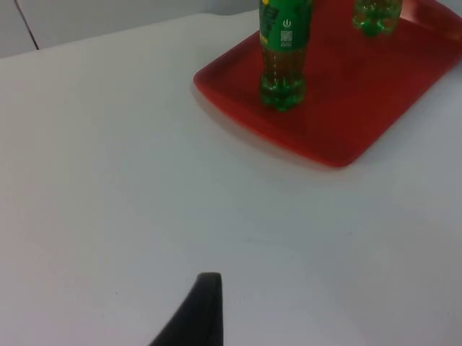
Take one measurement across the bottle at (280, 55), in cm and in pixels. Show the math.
True size ≈ 5.0 cm
Endpoints: (263, 55), (305, 55)
Size in the image = 305 - 263 = 42 px
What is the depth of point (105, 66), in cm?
66.4
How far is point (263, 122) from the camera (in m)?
0.530
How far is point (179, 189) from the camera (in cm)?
50.8
